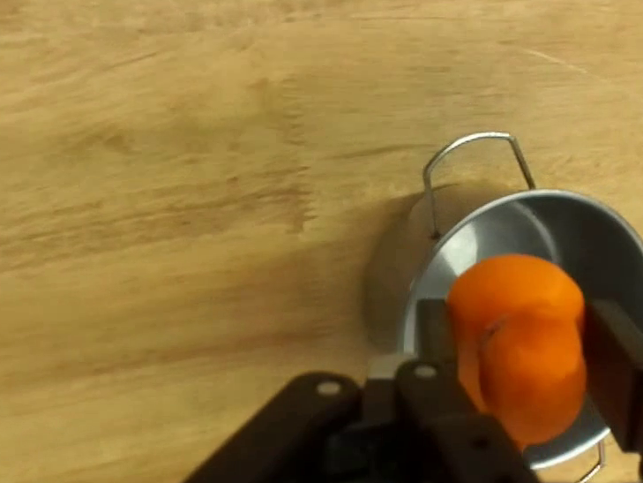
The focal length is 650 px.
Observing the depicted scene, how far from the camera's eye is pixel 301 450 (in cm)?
10.1

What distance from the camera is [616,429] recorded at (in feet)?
0.441

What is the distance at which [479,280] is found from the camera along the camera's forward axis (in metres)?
0.158

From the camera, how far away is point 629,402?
128mm

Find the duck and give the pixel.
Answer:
[533, 367]

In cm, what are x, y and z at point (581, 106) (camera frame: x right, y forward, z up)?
(11.0, 26.7, 5.7)

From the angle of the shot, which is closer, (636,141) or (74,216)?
(74,216)

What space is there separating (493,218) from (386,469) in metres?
0.149

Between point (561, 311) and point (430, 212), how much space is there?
9.1 centimetres

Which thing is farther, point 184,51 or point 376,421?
point 184,51

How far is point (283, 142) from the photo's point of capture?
0.831 feet

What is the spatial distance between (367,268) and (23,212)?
12.8cm

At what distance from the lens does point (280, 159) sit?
0.254m

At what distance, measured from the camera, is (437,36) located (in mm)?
254

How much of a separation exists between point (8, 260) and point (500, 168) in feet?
0.627

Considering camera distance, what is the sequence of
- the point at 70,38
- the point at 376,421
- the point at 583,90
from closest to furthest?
1. the point at 376,421
2. the point at 70,38
3. the point at 583,90

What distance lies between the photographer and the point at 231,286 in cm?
26.0

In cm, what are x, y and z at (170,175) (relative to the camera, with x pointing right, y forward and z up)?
(-5.5, 25.0, 2.4)
